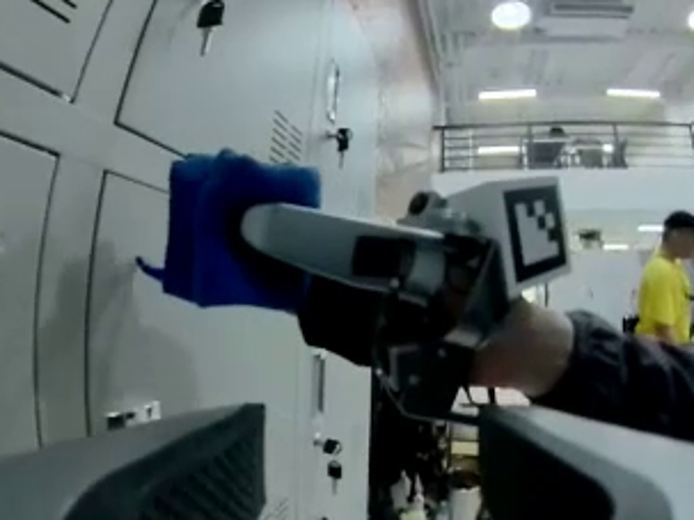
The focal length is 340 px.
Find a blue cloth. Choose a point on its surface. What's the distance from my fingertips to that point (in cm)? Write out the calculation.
Where the fingertips would meet: pixel (394, 406), depth ≈ 11.0 cm
Blue cloth: pixel (211, 269), depth ≈ 14.8 cm
Ahead = object depth − fingertip depth = 14.8 − 11.0 = 3.8 cm
Right of the fingertips ≈ -8.0 cm
Down from the fingertips ≈ -4.4 cm
Distance = √(ahead² + right² + down²) = √(3.8² + (-8.0)² + (-4.4)²) = 9.9 cm
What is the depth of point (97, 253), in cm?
17.1
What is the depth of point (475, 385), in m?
0.21
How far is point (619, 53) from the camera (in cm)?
393.9
